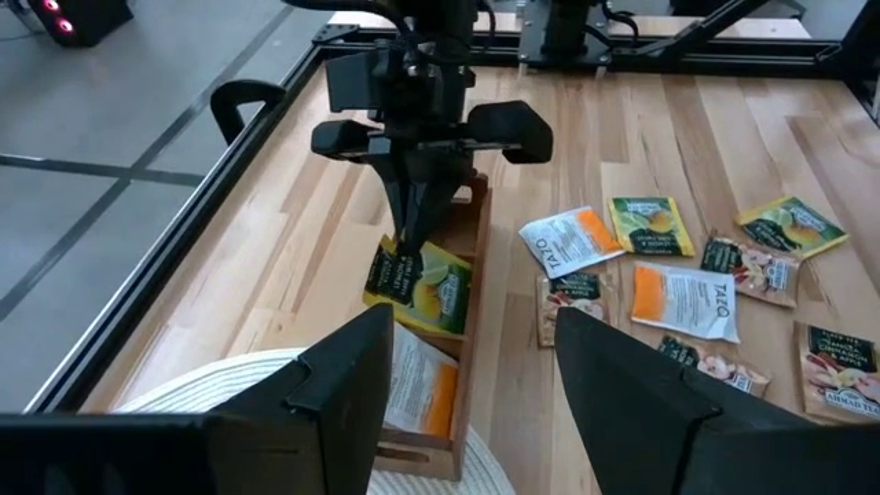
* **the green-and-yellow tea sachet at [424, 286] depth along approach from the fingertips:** 21.4cm
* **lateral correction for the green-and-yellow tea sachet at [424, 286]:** left
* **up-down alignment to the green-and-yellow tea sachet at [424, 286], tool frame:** down 8.6cm
